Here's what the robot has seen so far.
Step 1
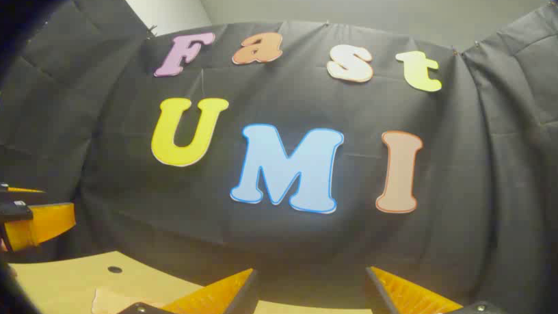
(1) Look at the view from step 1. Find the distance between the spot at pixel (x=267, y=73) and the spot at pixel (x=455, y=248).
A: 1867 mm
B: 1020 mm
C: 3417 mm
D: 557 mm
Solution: B
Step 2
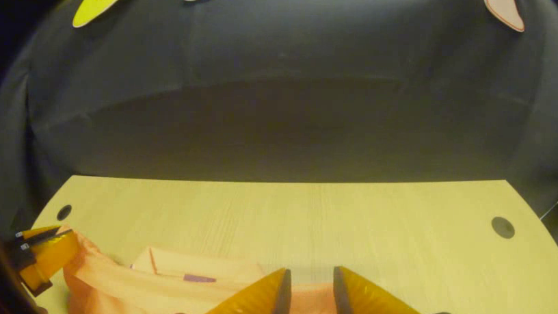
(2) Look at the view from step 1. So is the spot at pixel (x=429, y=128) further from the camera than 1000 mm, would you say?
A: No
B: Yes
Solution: A
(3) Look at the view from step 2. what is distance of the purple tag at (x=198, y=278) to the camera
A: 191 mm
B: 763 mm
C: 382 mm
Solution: A
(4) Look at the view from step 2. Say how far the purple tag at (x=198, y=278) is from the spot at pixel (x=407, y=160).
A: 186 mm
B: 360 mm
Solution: B
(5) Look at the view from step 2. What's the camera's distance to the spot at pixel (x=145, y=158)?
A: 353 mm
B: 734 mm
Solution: A
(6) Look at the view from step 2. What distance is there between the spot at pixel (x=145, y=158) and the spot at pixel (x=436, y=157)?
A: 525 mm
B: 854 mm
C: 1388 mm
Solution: A
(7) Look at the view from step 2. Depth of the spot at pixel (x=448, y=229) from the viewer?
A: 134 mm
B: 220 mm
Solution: B
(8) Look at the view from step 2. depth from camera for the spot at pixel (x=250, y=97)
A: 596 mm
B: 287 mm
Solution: B
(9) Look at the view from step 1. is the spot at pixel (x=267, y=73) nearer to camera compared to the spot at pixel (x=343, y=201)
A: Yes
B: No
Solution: B
